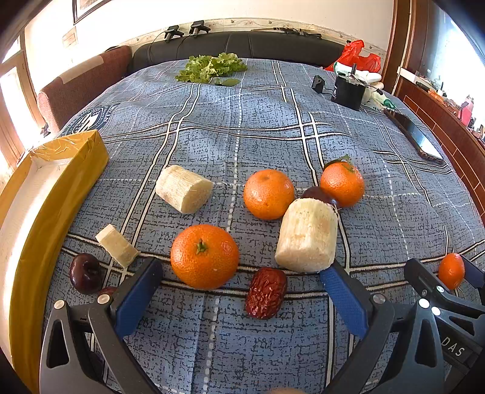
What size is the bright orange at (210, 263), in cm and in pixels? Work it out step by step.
Real span ≈ 3.5 cm
Edge pixels: (182, 231), (226, 281)
Span in pixels = sqrt((226 - 182)^2 + (281 - 231)^2) = 67 px
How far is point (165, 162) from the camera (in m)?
0.168
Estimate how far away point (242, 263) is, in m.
0.112
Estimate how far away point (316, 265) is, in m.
0.092
